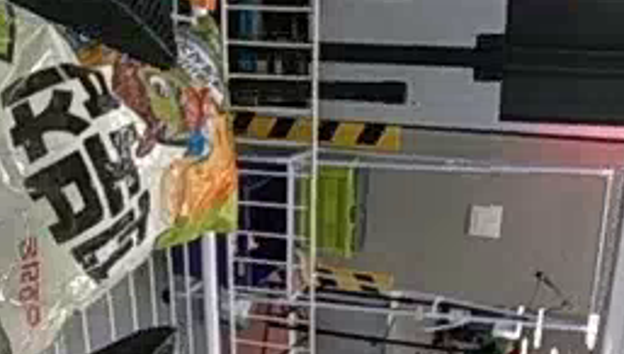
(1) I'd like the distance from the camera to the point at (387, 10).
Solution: ~6.9 ft.
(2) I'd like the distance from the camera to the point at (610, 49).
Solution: ~3.7 ft.
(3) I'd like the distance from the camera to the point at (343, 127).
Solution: ~7.0 ft.
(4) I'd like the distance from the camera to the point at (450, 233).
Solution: ~6.8 ft.
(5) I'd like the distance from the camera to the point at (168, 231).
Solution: ~1.1 ft.
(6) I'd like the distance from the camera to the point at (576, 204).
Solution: ~6.3 ft.
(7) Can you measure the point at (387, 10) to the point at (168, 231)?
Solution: ~6.3 ft.
